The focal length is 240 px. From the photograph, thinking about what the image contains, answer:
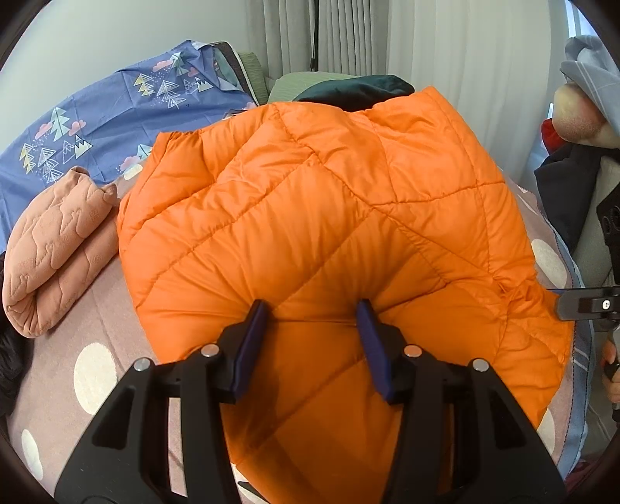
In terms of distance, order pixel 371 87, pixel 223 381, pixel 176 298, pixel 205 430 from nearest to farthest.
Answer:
pixel 205 430 < pixel 223 381 < pixel 176 298 < pixel 371 87

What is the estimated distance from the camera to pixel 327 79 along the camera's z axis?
2.635 ft

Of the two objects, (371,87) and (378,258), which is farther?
(371,87)

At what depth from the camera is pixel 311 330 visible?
0.10 m

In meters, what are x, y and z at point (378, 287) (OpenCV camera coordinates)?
(0.033, 0.021, 0.117)

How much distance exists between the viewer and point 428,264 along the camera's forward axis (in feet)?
0.39

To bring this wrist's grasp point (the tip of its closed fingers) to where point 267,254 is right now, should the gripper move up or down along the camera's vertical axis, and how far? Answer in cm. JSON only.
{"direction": "up", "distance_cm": 3.1}

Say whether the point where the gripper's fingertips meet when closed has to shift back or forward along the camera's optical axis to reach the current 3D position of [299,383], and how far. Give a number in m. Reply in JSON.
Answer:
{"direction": "back", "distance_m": 0.045}

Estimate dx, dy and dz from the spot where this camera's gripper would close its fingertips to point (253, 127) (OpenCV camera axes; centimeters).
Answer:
(-4.2, -11.8, 1.7)

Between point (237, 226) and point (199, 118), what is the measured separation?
97.2cm

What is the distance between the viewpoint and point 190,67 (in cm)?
72.3

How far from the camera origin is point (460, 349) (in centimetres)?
9.2

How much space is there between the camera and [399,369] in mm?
69

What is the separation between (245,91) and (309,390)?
4.047 feet

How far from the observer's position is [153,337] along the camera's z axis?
0.10 m

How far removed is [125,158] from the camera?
2.091 feet

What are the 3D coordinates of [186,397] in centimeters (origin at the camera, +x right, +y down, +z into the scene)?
(-3.6, 4.3, 5.0)

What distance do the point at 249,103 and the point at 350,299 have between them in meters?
1.13

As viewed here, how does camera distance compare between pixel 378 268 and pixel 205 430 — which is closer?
pixel 205 430

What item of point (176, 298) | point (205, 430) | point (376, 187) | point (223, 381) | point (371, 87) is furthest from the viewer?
point (371, 87)

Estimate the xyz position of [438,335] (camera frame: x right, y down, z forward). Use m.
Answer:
(0.061, 0.044, 0.099)

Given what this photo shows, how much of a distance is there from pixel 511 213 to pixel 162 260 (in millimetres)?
221

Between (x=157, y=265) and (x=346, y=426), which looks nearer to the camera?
(x=346, y=426)

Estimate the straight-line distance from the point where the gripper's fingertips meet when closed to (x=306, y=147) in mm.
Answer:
95

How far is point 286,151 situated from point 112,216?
0.23m

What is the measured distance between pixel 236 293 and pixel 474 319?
0.410 ft

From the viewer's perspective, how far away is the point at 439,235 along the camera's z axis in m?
0.12
